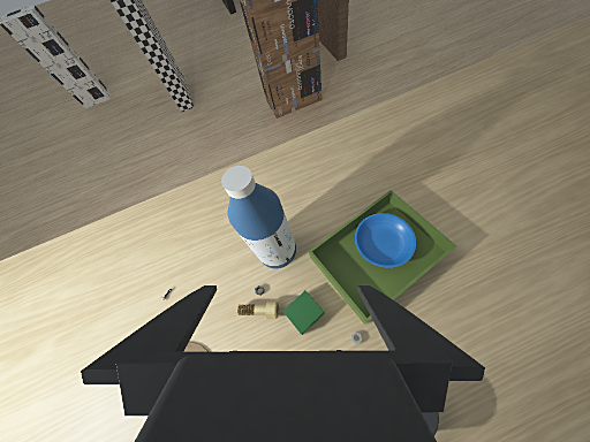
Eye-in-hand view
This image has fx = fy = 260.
Answer this for the image: the tray at (x=364, y=272) closer to the camera than the spot at (x=343, y=51)? Format: JSON
=> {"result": true}
The bottle at (x=258, y=218) and the block at (x=303, y=312): which is further from the camera? Format: JSON
=> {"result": "block"}
Give me the range from the camera to the bolt at (x=261, y=310). (Unit: cm) Format: JSON
=> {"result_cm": 36.3}
